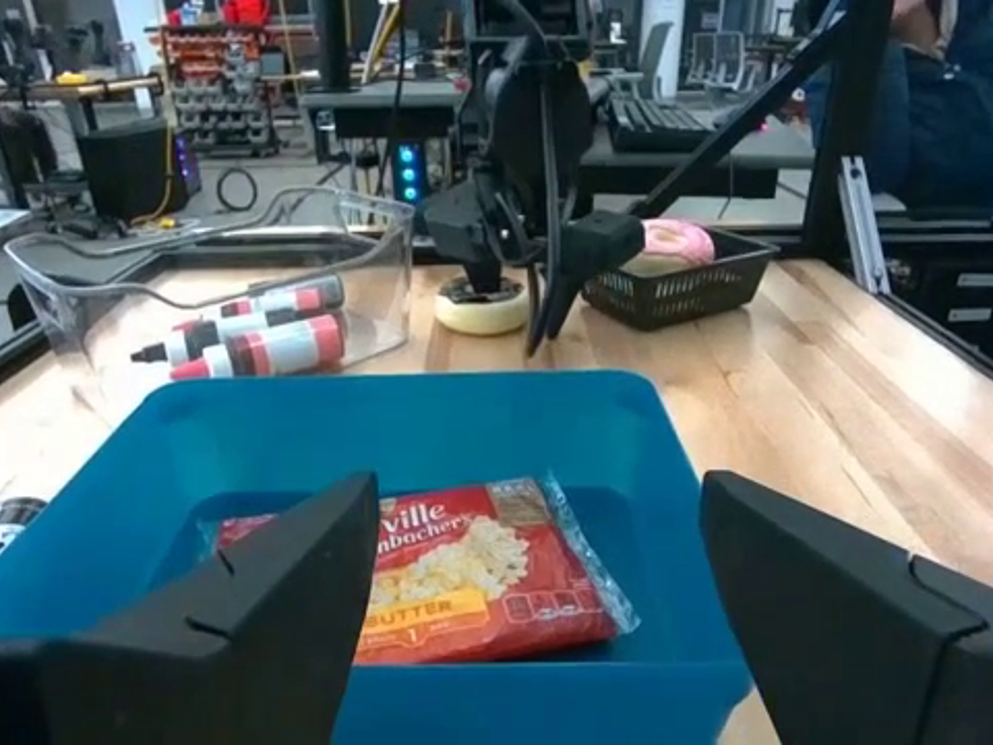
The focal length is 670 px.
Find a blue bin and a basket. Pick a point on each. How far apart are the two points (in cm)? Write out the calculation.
Blue bin: pixel (170, 466), depth ~ 34.5 cm
Basket: pixel (675, 280), depth ~ 54.8 cm
Offset across the image ~ 34.2 cm
Depth offset = 54.8 - 34.5 = 20.3 cm
Straight-line distance = sqrt(offset across the image**2 + depth offset**2) = sqrt(34.2**2 + 20.3**2) = 39.8 cm
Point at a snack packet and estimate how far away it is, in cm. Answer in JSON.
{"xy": [439, 563], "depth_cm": 29.0}
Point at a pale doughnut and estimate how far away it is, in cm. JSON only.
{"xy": [483, 311], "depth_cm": 54.7}
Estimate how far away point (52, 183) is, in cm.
396.3
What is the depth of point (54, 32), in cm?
411.0
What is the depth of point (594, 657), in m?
0.266
